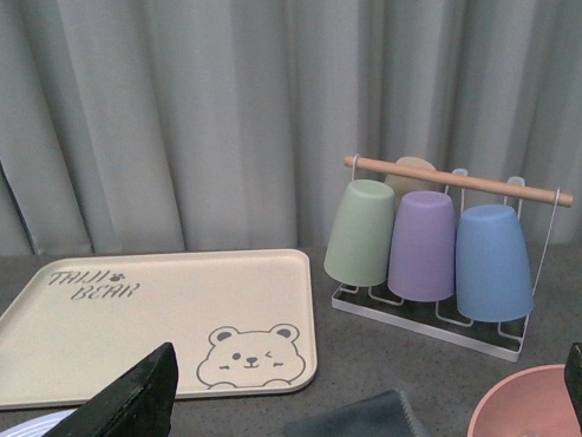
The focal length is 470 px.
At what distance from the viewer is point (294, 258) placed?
693 millimetres

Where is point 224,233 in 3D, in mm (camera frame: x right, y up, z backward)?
(-100, -23, -729)

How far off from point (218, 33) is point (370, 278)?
34.3cm

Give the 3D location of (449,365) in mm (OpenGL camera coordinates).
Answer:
(169, -157, -483)

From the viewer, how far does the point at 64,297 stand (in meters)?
0.64

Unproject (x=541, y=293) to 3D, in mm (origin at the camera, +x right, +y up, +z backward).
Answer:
(330, -98, -591)

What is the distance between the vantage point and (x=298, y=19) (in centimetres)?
60.8

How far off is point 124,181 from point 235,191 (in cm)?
15.4

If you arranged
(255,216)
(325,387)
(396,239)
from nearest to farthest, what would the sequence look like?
1. (325,387)
2. (396,239)
3. (255,216)

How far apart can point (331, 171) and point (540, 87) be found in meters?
0.32

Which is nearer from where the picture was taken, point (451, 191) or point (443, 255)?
point (443, 255)

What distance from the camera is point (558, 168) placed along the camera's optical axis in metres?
0.68

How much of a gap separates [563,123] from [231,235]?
0.51 m

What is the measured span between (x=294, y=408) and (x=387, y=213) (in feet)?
0.73

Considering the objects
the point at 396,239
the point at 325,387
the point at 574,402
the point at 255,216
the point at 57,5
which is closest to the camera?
the point at 574,402

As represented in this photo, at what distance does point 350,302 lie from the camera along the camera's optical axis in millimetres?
577

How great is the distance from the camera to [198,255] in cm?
70.6

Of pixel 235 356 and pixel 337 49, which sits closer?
pixel 235 356

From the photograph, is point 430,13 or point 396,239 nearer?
point 396,239

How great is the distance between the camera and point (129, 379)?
0.09m

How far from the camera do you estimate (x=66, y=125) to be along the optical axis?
2.205 feet

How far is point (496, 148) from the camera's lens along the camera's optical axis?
2.179 feet

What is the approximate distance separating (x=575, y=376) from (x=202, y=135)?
0.61 metres
